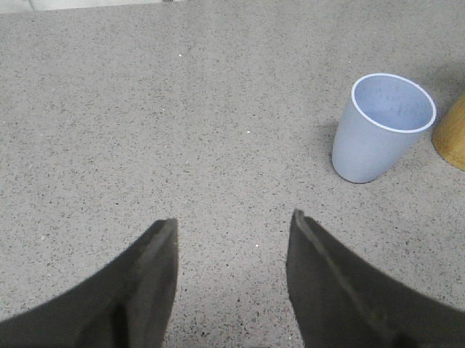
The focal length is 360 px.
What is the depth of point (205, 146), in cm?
42.1
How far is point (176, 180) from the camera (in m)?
0.389
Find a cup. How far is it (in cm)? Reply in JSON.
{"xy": [389, 110], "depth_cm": 38.2}
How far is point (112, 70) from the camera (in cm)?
48.5
